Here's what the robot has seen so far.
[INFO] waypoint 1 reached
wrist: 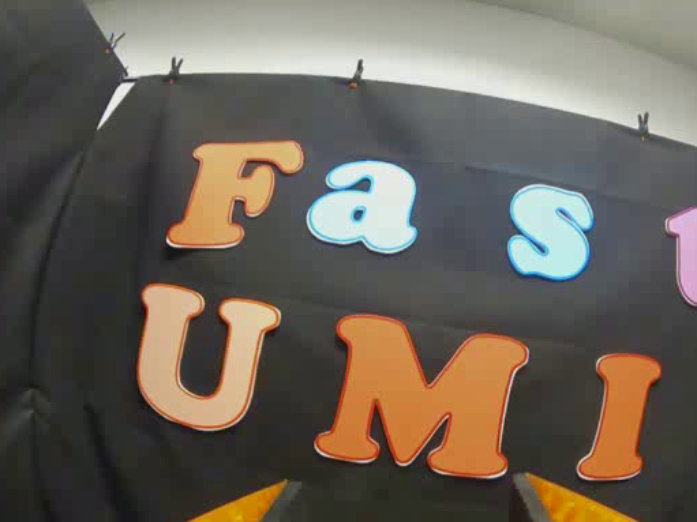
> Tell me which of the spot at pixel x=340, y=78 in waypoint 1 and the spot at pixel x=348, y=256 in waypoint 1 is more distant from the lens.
That would be the spot at pixel x=340, y=78 in waypoint 1.
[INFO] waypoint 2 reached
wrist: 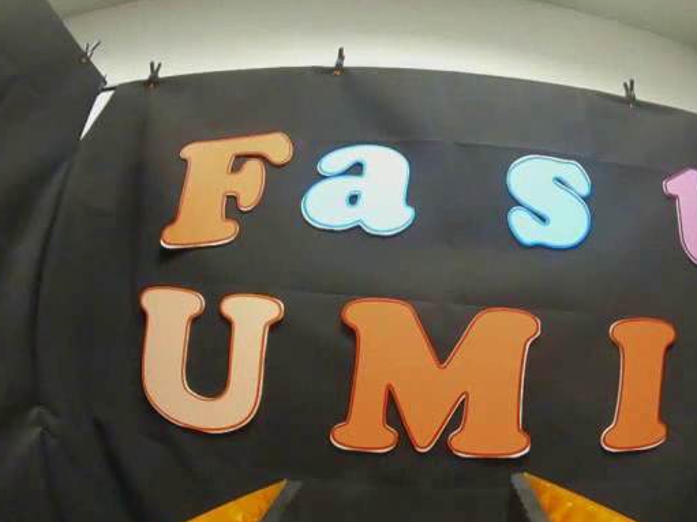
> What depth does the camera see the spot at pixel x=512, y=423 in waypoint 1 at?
I'd estimate 682 mm.
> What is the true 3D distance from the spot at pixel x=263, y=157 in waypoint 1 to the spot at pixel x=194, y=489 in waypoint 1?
approx 891 mm
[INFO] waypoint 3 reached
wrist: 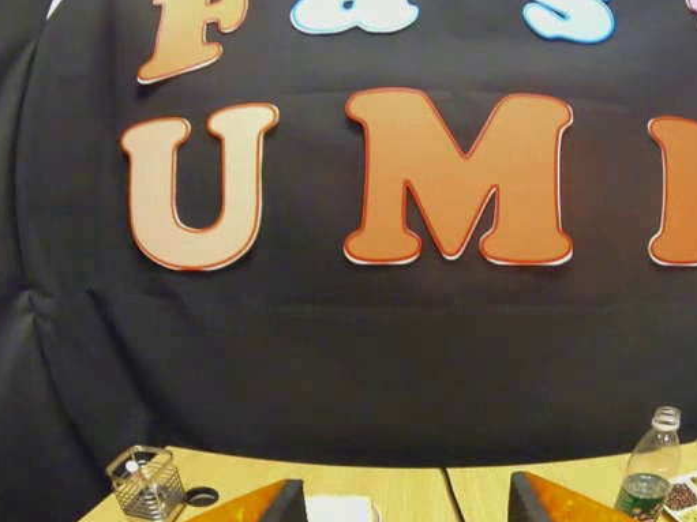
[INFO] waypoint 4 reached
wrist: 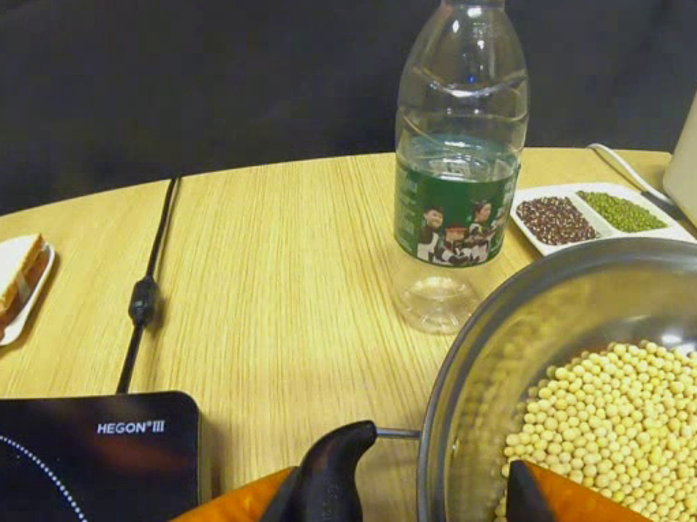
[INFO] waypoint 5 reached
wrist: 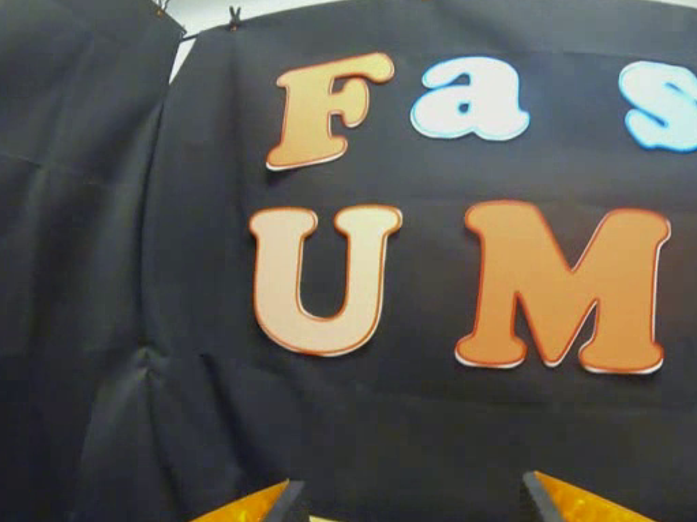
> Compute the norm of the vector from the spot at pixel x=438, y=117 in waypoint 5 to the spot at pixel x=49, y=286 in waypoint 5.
I'd say 869 mm.
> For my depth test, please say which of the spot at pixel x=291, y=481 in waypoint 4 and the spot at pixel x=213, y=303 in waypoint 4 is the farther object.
My answer is the spot at pixel x=213, y=303 in waypoint 4.
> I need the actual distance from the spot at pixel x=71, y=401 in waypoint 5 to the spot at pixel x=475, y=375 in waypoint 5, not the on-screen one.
I get 766 mm.
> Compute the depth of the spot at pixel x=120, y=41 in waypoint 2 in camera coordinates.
Somewhere near 2446 mm.
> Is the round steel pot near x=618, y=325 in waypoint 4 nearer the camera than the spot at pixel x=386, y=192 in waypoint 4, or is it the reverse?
The round steel pot near x=618, y=325 in waypoint 4 is closer.
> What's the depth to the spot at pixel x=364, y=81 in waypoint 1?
Around 1262 mm.
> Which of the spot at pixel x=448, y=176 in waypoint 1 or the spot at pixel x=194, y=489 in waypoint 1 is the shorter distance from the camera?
The spot at pixel x=194, y=489 in waypoint 1 is closest.
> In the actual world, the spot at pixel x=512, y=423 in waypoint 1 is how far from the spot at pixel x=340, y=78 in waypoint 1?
Estimated: 1199 mm.
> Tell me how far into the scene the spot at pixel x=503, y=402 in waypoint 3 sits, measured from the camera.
Around 633 mm.
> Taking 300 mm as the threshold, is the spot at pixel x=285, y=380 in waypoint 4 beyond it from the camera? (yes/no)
No.
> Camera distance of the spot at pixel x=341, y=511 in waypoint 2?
About 651 mm from the camera.
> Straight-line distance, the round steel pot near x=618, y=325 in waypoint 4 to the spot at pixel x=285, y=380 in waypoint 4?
That's roughly 196 mm.
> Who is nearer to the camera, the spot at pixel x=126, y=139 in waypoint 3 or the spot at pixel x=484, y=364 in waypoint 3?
Should be the spot at pixel x=484, y=364 in waypoint 3.
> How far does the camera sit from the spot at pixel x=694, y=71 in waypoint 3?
I'd estimate 566 mm.
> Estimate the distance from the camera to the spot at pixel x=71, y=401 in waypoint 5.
Its depth is about 691 mm.
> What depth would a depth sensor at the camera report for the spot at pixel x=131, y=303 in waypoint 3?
746 mm or so.
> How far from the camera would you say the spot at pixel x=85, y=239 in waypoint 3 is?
I'd say 767 mm.
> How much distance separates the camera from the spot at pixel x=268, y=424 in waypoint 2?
It's about 730 mm away.
